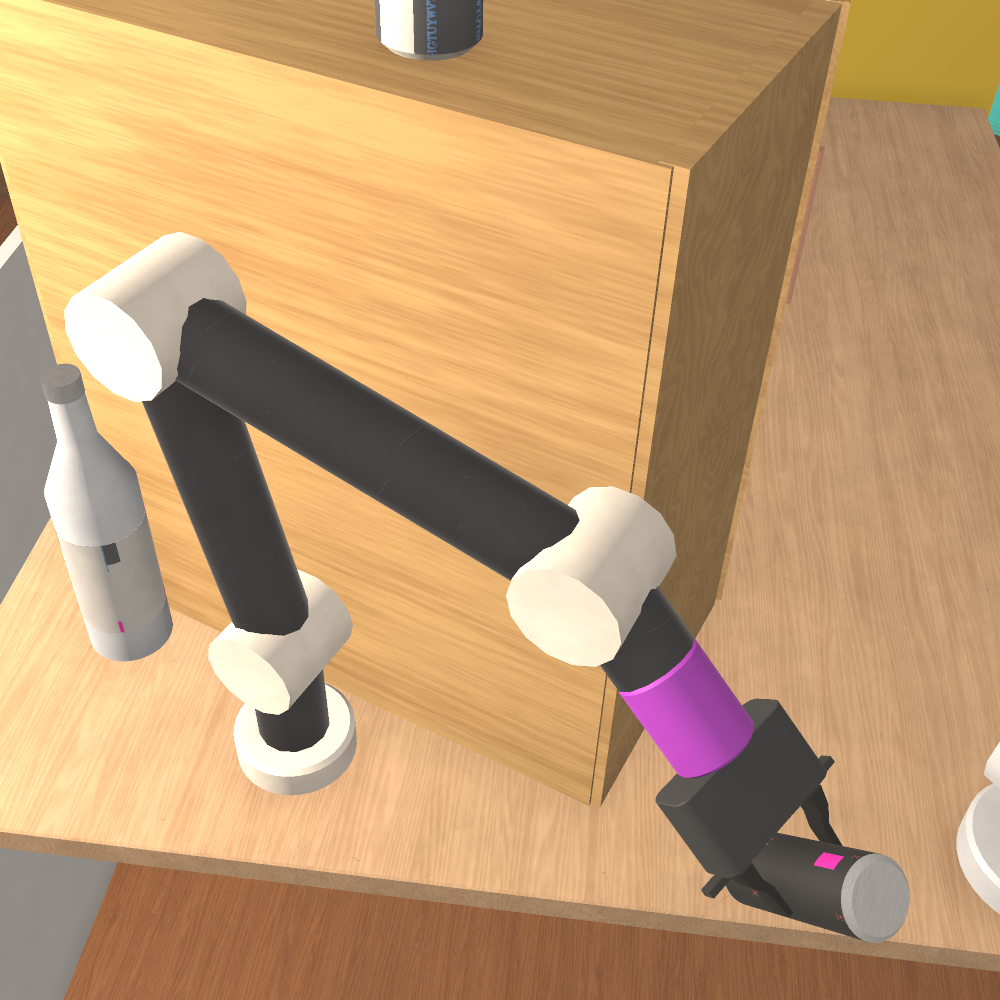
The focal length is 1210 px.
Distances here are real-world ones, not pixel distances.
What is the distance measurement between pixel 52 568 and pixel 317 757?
1.257 ft

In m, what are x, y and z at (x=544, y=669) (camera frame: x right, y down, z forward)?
(0.034, 0.130, 0.930)

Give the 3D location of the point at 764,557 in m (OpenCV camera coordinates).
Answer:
(0.270, 0.059, 1.234)

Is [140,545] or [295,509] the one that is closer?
[295,509]

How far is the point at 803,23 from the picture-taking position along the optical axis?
0.763m

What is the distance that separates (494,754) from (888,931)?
0.388m

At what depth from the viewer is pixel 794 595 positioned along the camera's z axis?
3.926 ft

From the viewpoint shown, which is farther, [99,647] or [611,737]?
[99,647]

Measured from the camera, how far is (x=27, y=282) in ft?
4.721

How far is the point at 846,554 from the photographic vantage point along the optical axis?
1.240m

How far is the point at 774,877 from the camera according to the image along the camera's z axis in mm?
793

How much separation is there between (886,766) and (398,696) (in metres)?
0.429

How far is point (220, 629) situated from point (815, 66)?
716mm

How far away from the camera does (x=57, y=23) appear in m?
0.769

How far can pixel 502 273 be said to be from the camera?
71.4cm

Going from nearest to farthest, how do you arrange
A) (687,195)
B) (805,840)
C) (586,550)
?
(687,195)
(586,550)
(805,840)

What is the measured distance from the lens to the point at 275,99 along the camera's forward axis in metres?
0.719
